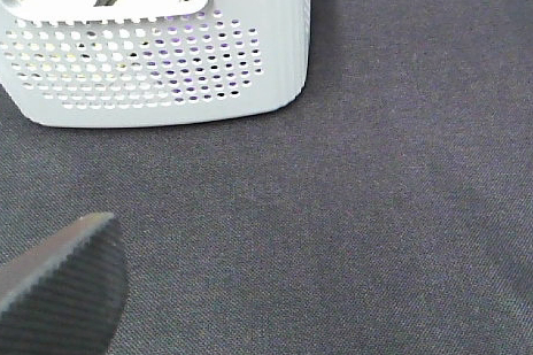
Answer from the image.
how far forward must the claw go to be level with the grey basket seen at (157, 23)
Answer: 25.5cm
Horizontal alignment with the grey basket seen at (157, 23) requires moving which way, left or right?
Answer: left
